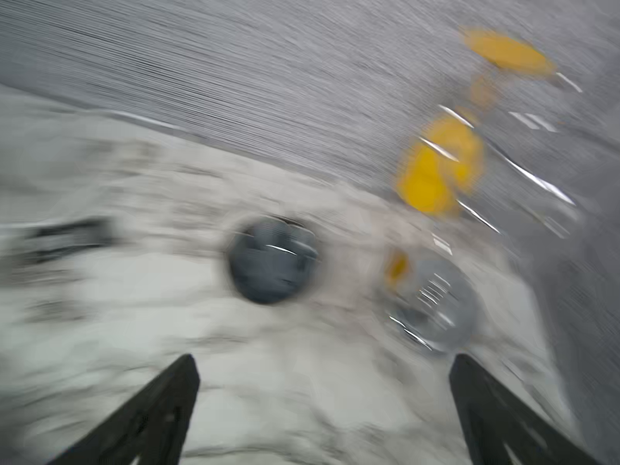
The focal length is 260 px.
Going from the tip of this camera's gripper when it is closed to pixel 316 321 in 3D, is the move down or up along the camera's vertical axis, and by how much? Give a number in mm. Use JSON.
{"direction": "down", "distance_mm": 58}

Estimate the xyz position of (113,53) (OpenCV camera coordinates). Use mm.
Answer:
(-351, -301, 480)

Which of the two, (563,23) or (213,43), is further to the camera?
(213,43)

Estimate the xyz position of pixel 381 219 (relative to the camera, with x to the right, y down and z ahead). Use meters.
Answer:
(0.133, -0.023, 0.472)

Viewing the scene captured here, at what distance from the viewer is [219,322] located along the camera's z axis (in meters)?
0.327

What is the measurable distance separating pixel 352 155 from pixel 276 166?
15.0cm

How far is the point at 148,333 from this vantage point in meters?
0.312

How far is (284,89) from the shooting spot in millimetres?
418

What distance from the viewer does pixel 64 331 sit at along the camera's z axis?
30.4 cm

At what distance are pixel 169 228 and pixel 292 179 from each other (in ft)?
0.728

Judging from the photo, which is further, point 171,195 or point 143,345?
point 171,195

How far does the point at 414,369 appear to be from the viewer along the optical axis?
1.025ft

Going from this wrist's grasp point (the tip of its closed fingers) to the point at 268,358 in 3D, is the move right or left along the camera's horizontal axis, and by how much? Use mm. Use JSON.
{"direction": "left", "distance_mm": 54}

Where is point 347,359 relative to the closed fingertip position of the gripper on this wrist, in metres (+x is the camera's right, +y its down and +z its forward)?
(0.040, 0.094, 0.217)

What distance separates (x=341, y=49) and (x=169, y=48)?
0.296 meters

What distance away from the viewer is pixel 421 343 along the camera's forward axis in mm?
321

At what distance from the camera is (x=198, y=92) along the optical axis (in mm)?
472

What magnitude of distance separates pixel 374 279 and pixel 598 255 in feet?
1.122

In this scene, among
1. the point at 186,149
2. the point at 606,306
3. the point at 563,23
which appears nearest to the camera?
the point at 563,23

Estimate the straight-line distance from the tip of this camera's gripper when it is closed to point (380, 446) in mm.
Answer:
241

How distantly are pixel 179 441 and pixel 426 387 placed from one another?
29.9 centimetres

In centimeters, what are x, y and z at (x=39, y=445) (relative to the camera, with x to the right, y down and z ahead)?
(-23.6, 17.4, 24.7)

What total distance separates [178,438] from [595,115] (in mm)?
498

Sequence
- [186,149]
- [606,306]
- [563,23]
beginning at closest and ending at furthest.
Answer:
1. [563,23]
2. [606,306]
3. [186,149]

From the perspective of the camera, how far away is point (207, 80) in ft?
1.485

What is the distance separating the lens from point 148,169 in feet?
1.578

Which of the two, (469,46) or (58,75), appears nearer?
(469,46)
